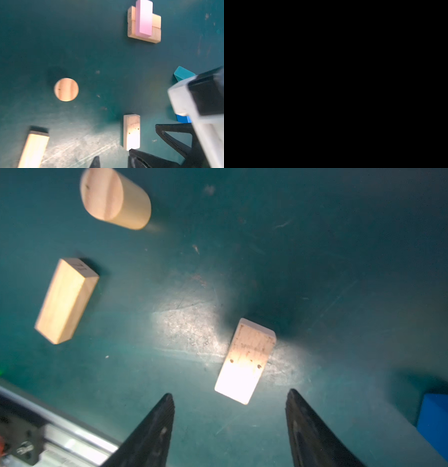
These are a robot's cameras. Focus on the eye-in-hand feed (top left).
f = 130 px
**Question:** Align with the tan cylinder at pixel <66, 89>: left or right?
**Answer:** Left.

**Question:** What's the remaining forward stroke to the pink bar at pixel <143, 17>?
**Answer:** 20 cm.

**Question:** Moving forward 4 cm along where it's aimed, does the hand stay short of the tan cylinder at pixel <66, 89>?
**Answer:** Yes.

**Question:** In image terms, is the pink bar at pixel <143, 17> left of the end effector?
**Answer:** No.

